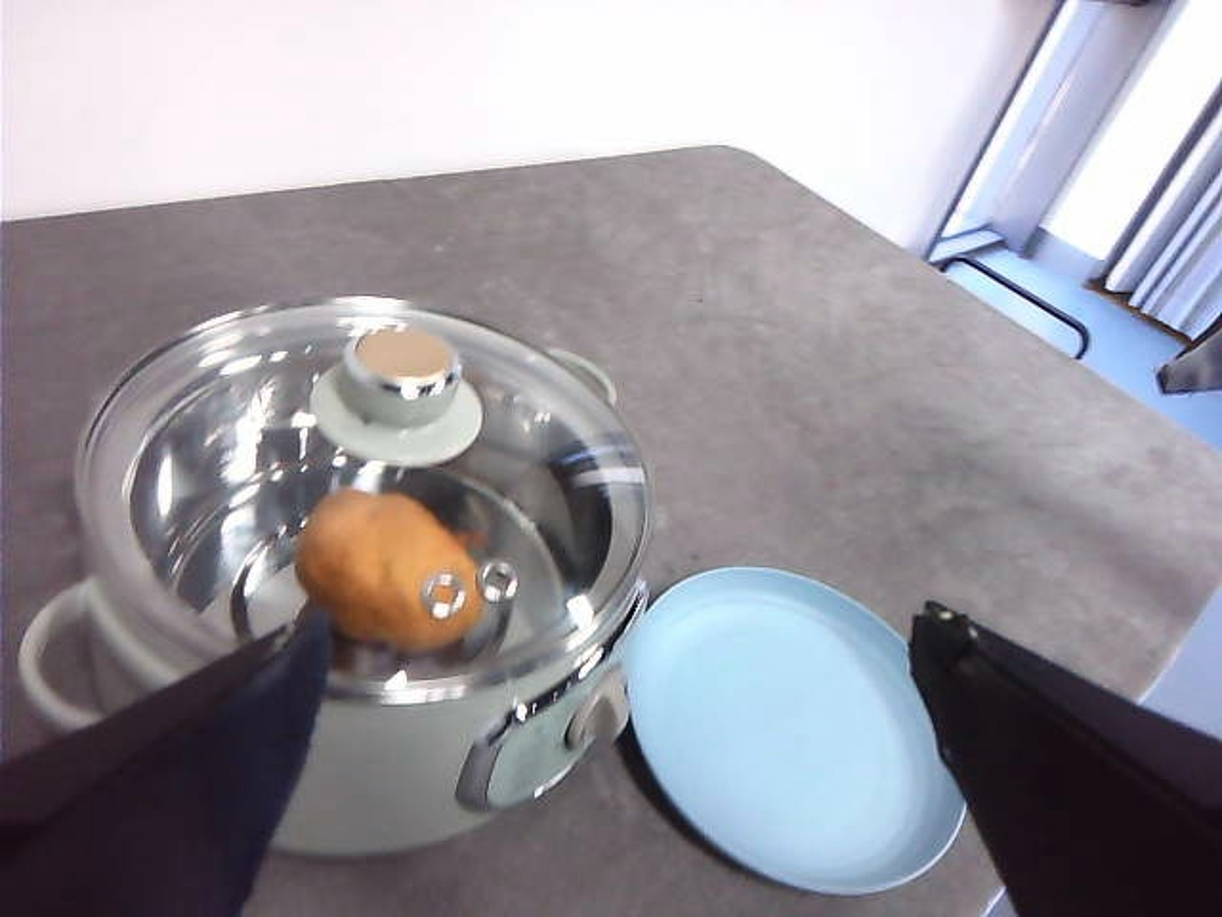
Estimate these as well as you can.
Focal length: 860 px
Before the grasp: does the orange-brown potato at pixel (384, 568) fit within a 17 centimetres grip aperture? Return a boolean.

true

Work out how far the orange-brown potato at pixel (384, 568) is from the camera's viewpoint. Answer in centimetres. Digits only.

38.0

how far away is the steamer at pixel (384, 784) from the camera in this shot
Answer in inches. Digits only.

13.1

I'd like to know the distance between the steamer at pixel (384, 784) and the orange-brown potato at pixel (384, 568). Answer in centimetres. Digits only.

9.1

